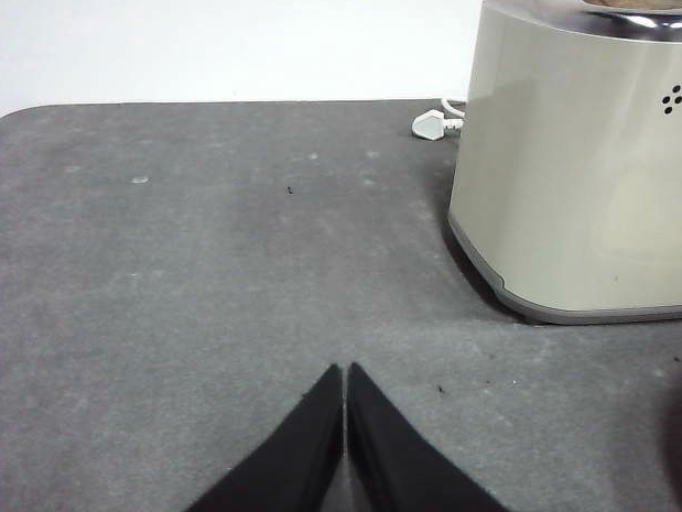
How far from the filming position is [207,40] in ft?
2.160

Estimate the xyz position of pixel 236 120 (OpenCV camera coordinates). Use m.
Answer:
(-0.133, -0.173, 0.640)

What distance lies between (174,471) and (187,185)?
0.308 metres

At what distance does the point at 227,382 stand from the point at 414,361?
0.107m

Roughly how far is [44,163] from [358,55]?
0.417m

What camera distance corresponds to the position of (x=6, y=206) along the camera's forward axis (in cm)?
44.0

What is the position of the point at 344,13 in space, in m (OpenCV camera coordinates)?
(0.004, -0.321, 0.665)

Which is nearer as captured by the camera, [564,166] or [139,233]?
[564,166]

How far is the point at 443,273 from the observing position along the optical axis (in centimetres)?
36.7

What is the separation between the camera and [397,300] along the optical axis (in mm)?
340

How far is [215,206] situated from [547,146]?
28.9 cm

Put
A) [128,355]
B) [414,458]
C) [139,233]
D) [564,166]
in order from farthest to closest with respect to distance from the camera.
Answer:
[139,233]
[128,355]
[564,166]
[414,458]

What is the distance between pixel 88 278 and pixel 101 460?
0.158 m

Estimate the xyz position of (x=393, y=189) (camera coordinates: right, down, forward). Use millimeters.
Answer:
(51, -64, 483)

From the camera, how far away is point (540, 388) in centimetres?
27.7

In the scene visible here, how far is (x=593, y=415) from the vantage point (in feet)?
0.859

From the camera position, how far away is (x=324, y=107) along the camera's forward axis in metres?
0.692

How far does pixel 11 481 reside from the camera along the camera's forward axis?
226 mm

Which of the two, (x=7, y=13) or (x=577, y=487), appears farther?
(x=7, y=13)

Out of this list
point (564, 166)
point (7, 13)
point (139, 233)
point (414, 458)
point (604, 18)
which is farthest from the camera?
point (7, 13)

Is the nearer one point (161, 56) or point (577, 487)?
point (577, 487)

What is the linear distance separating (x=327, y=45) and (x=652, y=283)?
53.6cm

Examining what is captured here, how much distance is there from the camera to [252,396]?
26.8 cm
